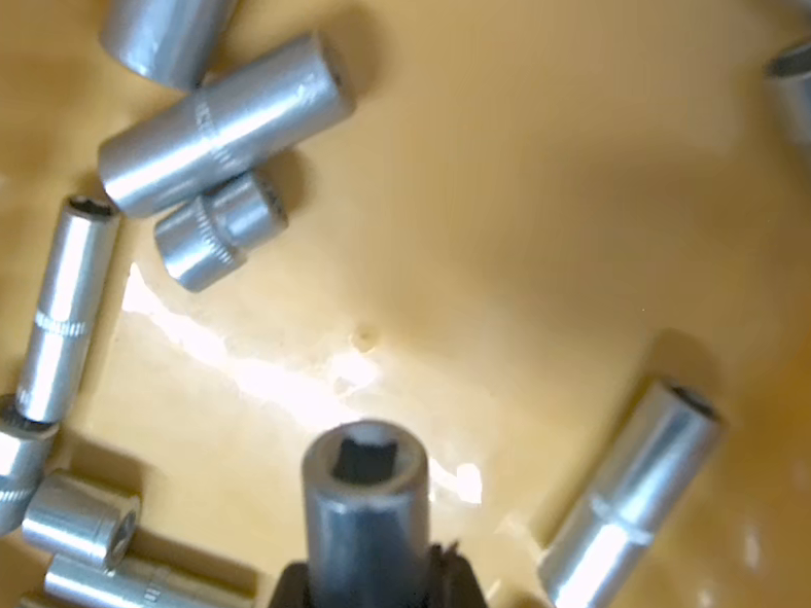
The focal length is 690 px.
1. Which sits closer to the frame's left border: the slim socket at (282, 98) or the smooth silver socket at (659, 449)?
the slim socket
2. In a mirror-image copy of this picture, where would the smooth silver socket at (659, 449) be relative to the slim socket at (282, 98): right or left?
left
